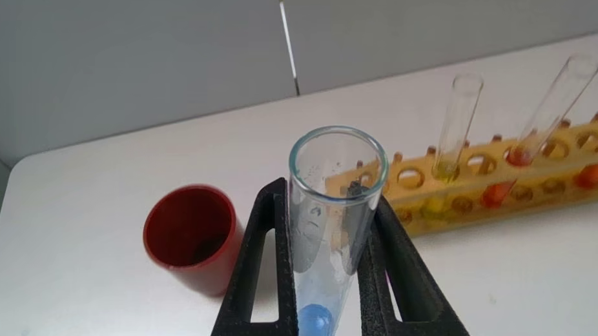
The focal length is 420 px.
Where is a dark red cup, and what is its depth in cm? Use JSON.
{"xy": [194, 233], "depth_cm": 41.9}
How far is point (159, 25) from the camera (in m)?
0.418
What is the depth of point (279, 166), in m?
0.485
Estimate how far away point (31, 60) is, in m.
0.432
